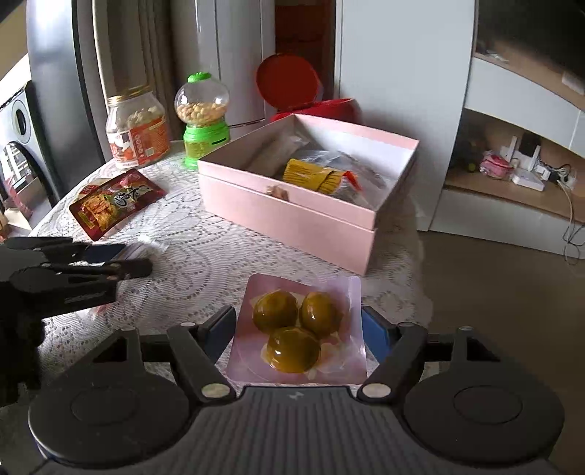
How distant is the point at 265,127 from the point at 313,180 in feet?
0.414

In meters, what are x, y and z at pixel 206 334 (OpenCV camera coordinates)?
(-0.036, 0.035, 0.099)

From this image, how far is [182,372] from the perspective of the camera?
6.4cm

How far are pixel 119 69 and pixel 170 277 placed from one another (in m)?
0.648

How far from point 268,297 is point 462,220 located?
3.806 ft

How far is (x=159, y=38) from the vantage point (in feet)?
1.767

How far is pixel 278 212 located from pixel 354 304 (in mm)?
129

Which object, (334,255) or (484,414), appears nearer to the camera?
(484,414)

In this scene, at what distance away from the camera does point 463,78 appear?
0.637m

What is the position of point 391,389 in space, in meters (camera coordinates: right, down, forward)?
(0.023, 0.035, 0.057)

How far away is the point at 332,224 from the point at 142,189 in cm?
27.1

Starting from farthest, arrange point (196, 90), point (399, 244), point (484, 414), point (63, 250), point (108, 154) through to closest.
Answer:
1. point (108, 154)
2. point (196, 90)
3. point (399, 244)
4. point (63, 250)
5. point (484, 414)

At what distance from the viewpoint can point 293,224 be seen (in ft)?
0.800

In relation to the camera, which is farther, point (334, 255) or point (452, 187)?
point (452, 187)

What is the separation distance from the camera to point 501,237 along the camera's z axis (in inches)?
40.29

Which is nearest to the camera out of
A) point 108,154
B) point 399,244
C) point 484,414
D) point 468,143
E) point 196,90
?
point 484,414

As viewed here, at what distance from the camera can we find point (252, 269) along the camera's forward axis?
9.56 inches

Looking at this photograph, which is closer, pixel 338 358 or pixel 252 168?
pixel 338 358

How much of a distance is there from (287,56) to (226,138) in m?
0.492

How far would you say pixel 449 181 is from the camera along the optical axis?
94.3 centimetres

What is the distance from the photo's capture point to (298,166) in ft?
1.002

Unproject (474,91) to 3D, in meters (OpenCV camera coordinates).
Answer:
(0.601, -0.526, 0.662)

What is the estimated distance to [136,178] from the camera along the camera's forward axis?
0.343 meters
